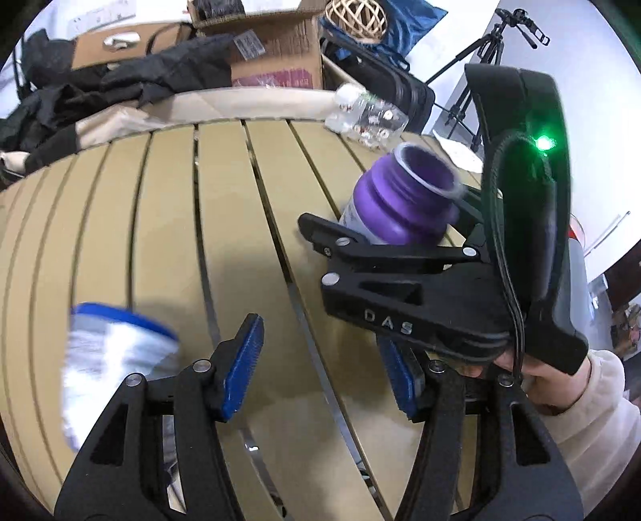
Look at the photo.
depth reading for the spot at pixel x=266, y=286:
0.17m
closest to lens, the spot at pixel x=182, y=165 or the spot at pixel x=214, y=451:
The spot at pixel x=214, y=451
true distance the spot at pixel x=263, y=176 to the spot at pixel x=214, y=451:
0.22m
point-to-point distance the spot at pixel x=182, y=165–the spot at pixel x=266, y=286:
0.15m
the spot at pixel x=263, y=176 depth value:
0.22m
